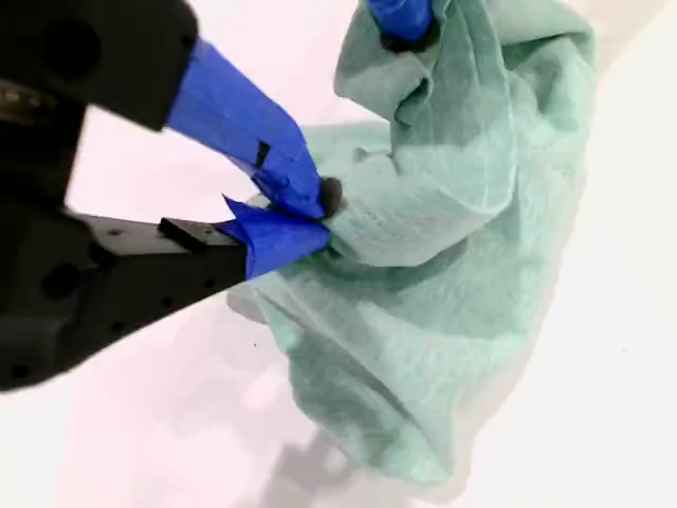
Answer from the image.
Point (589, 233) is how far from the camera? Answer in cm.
13.5 cm.
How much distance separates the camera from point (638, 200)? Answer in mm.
131 mm.
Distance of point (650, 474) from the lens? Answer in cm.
11.6 cm.
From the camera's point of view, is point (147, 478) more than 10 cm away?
Yes.
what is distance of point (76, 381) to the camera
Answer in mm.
257 mm.
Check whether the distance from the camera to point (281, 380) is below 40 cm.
Yes.
